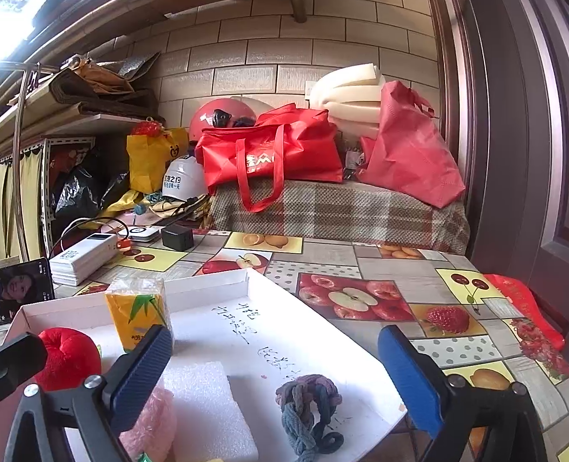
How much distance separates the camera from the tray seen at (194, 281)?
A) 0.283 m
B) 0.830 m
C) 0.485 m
A) 0.283 m
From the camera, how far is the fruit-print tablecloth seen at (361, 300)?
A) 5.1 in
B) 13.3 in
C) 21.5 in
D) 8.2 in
B) 13.3 in
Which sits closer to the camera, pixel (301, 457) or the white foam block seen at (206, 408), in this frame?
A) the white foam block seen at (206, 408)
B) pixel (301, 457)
B) pixel (301, 457)
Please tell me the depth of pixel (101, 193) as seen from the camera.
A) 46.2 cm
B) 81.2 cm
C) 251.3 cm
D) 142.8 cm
B) 81.2 cm
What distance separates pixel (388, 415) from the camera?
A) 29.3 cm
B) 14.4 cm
B) 14.4 cm
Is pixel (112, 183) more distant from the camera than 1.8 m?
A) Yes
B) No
B) No
